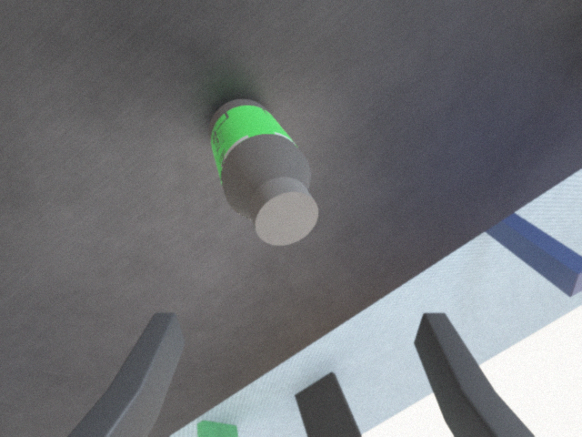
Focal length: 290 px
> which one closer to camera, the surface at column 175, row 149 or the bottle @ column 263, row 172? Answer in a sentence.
The bottle @ column 263, row 172 is nearer.
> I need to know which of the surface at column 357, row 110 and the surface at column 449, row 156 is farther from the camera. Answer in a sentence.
The surface at column 449, row 156 is farther.
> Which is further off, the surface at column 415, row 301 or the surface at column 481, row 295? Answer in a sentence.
It would be the surface at column 481, row 295.
